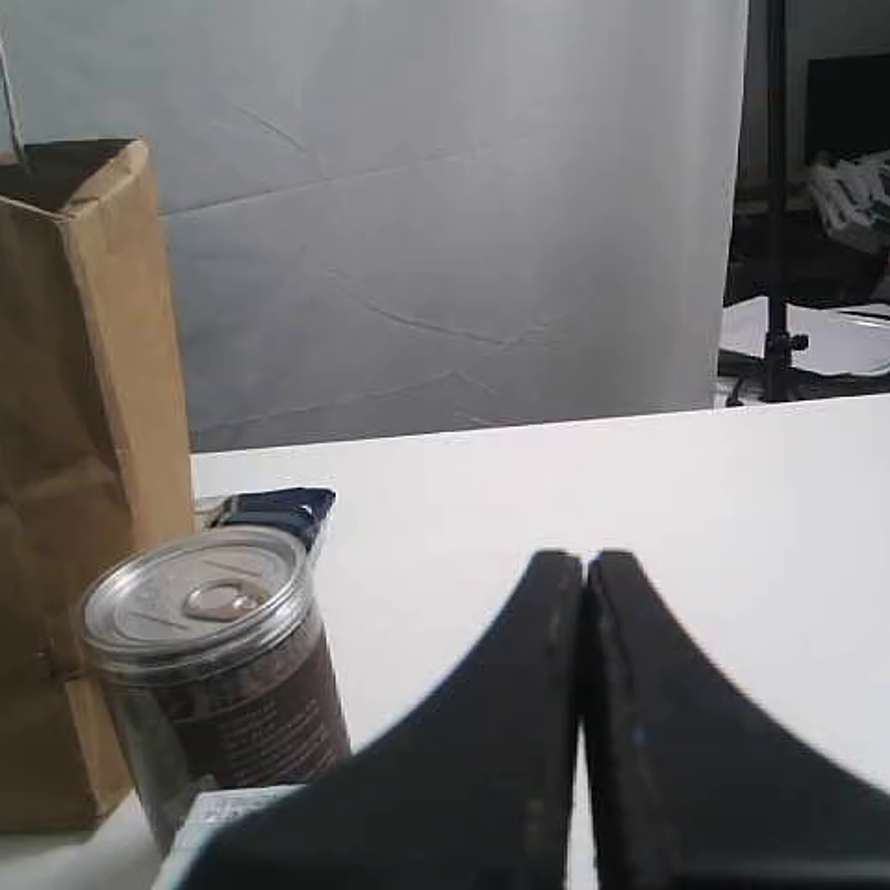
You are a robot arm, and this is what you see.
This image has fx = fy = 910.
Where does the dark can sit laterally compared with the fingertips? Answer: Left 10.7 cm.
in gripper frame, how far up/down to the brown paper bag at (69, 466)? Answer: Down 7.2 cm.
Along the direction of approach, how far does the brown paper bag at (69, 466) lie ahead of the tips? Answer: 23.0 cm.
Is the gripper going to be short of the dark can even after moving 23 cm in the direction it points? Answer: No.
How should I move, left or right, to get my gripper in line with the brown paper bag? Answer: Left.
